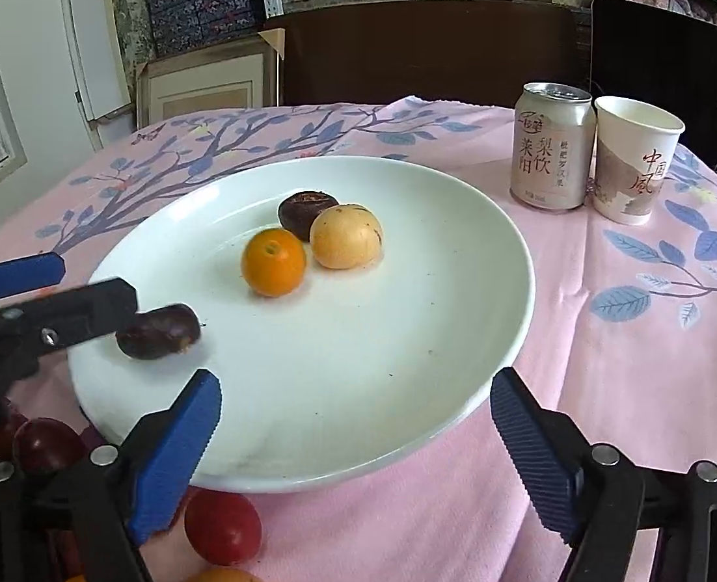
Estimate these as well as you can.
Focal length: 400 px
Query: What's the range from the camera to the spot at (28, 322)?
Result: 9.0 cm
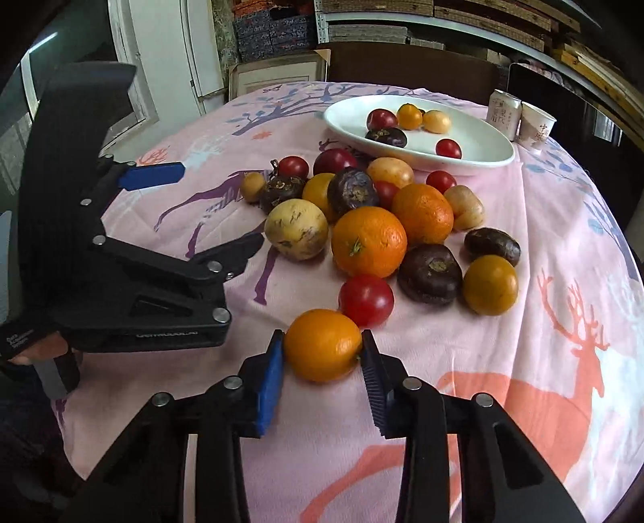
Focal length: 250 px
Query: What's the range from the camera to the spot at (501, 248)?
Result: 13.2 cm
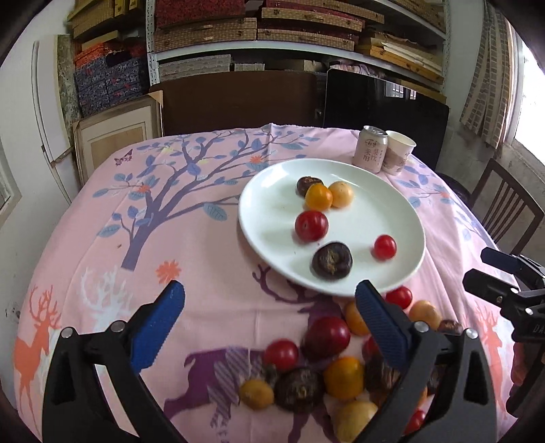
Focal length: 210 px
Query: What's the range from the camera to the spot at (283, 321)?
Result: 18.7 cm
